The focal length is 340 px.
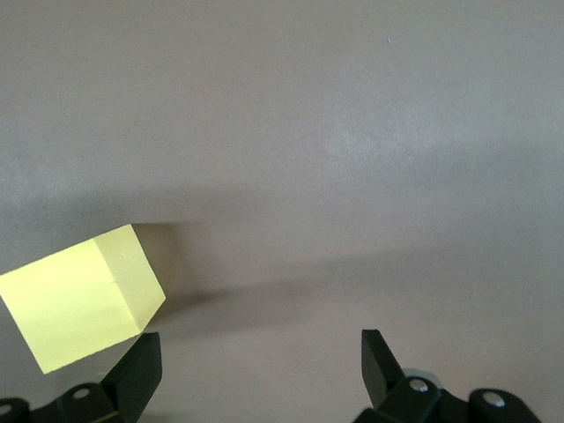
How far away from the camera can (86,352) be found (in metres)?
0.197

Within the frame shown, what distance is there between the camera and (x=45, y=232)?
0.245 m

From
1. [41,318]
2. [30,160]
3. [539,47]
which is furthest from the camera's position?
[539,47]

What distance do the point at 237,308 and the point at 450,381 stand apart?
0.618 ft

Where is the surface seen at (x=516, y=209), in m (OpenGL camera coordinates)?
(0.187, 0.003, -0.272)

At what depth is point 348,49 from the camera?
0.249 metres

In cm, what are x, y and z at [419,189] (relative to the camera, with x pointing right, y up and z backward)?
(10.5, 1.9, -26.4)

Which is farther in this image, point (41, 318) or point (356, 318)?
point (356, 318)

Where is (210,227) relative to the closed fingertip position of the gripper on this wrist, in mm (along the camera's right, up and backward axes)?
(-44, 49, -90)

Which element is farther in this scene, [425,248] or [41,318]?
[425,248]

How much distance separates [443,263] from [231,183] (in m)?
0.178

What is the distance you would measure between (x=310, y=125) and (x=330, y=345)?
0.172 metres

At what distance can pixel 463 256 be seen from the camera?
0.892ft

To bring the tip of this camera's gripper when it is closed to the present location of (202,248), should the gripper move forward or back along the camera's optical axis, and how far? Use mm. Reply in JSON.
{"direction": "forward", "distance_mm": 91}

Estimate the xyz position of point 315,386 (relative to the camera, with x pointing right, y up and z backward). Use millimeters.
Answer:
(25, -140, -273)

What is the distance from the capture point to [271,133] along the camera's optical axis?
0.251 meters

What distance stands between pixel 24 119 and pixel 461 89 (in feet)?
1.048

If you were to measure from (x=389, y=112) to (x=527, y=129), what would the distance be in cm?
11.3

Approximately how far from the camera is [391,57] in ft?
0.827

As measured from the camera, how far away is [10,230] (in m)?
0.243

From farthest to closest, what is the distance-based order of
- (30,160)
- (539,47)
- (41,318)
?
(539,47) > (30,160) > (41,318)

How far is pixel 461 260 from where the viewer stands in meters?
0.272

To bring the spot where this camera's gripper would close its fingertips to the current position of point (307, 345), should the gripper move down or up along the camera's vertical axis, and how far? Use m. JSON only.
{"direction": "down", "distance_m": 0.045}

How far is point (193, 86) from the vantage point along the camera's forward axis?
9.57 inches

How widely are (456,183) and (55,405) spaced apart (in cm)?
27.4

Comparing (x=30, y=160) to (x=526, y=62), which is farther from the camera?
(x=526, y=62)

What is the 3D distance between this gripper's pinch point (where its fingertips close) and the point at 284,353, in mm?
117
